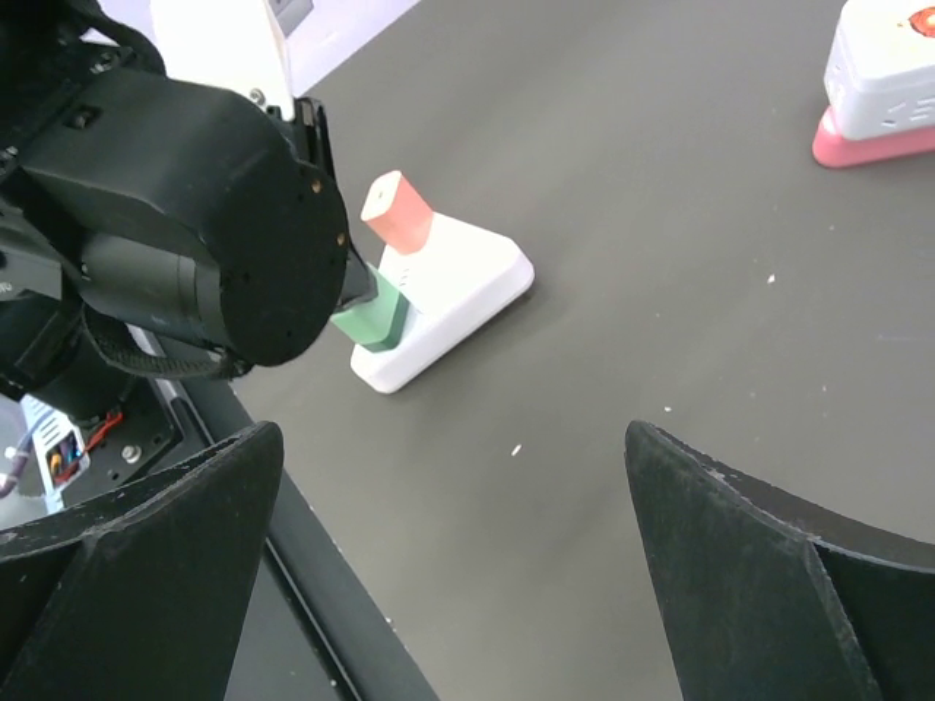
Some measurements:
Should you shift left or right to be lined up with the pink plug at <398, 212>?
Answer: left
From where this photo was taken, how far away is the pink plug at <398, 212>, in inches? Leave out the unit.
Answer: 15.2
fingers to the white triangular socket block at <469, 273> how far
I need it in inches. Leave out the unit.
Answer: 9.1
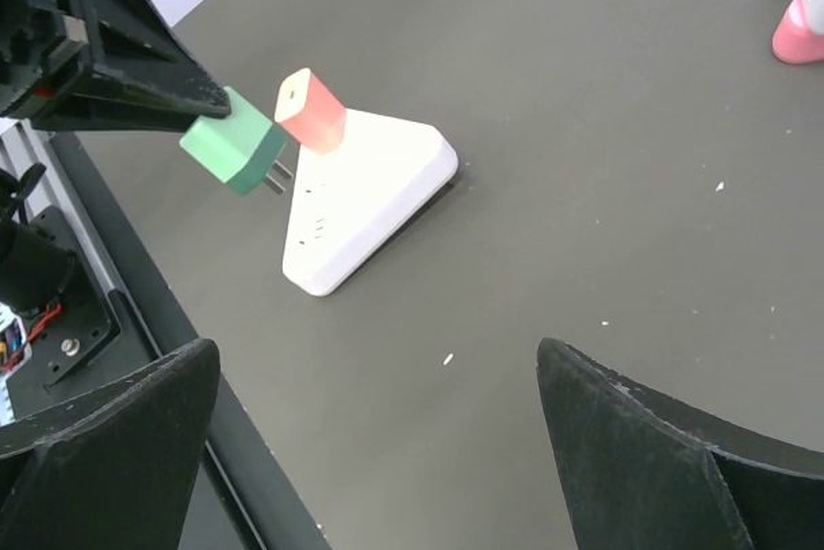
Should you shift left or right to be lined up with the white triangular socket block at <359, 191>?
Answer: left
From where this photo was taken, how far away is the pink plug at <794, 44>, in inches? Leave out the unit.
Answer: 12.2
